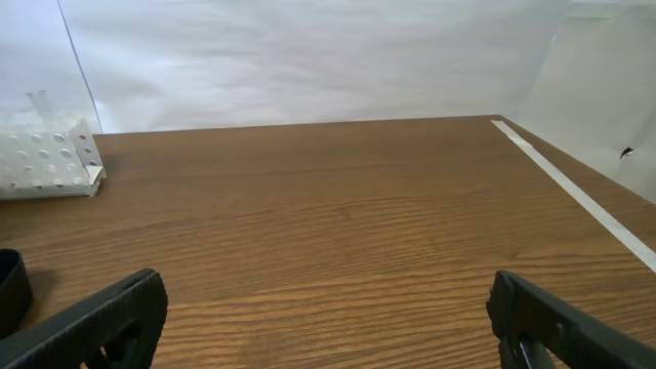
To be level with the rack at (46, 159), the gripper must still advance 0.250 metres.
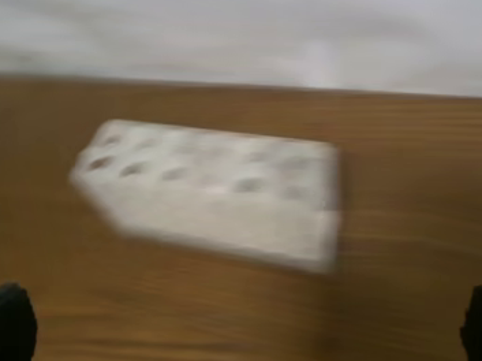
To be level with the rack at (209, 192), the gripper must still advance 0.177 metres.
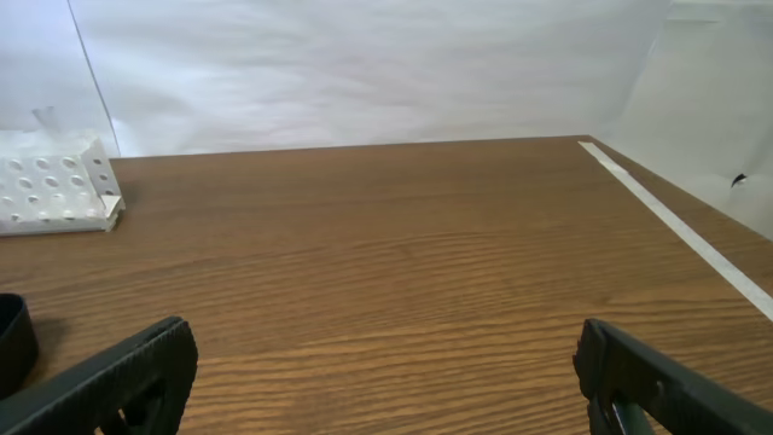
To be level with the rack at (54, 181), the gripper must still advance 0.251 metres.
